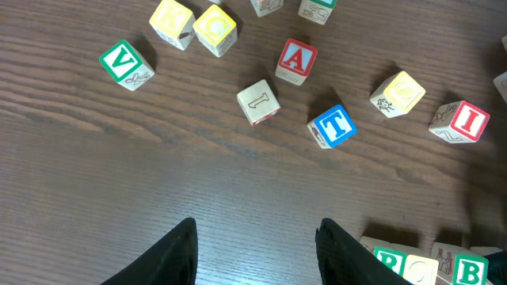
From the camera's view, the space between the block near (122, 60) and the wooden cube near (257, 101) lies on which side of the block near (122, 60), right or left?
Right
Assuming the lens faces north, is the block near (122, 60) east or west of the wooden cube near (257, 101)?
West
